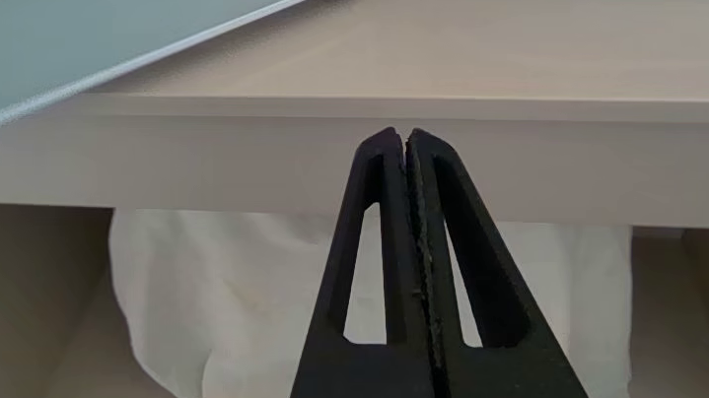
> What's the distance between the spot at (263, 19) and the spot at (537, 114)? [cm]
Between the spot at (263, 19) and the spot at (537, 114), the distance is 18.2 centimeters.
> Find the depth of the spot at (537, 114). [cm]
The spot at (537, 114) lies at roughly 33.8 centimeters from the camera.
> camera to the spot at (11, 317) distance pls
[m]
The spot at (11, 317) lies at roughly 0.717 meters from the camera.
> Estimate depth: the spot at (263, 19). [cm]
The distance between the lens and the spot at (263, 19) is 40.6 centimeters.
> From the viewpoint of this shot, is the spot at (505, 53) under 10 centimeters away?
no
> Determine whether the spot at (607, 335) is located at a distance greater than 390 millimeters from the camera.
yes
